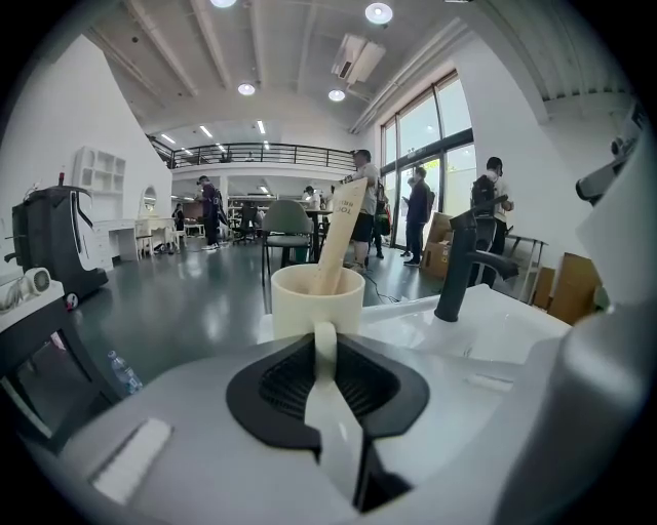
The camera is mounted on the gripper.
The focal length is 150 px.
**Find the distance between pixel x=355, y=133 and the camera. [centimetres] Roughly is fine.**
560 centimetres

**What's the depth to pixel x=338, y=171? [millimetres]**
5663 millimetres

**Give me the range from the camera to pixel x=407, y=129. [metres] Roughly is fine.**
3.49 metres

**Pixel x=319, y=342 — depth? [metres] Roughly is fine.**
0.09 metres

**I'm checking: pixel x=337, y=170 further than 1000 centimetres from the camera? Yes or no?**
no

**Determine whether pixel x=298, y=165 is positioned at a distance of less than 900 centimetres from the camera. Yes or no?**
yes

